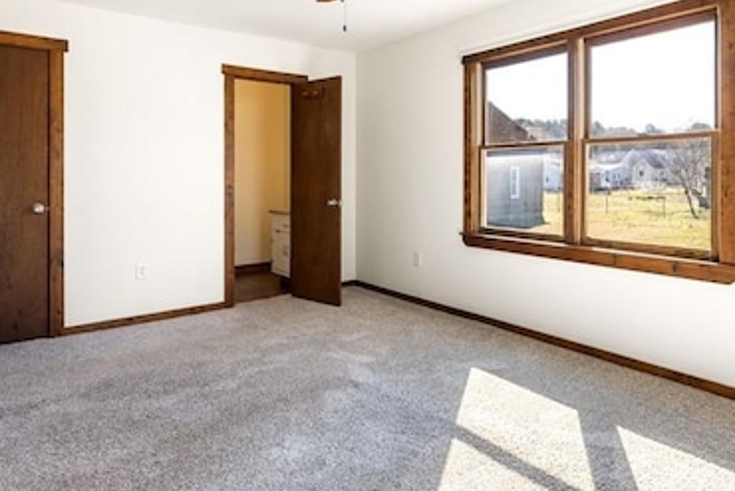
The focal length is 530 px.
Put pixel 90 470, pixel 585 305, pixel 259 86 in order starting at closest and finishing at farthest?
pixel 90 470
pixel 585 305
pixel 259 86

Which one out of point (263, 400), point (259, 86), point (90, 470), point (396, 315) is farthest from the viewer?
point (259, 86)

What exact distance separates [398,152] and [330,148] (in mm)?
652

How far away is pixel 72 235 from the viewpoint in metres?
4.10

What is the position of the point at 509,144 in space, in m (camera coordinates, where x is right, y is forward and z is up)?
(1.10, 4.03, 0.80)

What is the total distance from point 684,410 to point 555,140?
6.07 feet

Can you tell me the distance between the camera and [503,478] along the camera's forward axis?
85.9 inches

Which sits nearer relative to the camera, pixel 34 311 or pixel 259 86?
pixel 34 311

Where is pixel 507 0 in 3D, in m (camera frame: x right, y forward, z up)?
(1.04, 3.73, 1.82)

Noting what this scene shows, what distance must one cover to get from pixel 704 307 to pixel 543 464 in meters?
1.41

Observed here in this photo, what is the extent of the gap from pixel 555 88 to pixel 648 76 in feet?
2.24

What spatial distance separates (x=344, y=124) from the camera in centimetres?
544

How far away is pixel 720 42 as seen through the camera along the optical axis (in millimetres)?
2682

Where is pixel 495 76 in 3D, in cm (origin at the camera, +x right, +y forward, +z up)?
(103, 411, 136)

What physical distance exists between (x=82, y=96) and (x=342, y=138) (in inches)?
88.0

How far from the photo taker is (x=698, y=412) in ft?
8.83

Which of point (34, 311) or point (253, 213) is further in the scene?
point (253, 213)

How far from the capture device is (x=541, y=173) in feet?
12.7

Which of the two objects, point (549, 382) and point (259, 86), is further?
point (259, 86)

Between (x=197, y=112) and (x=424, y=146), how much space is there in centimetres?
198

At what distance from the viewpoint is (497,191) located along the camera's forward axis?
168 inches

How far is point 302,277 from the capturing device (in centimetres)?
522

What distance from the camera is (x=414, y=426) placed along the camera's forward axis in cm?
262
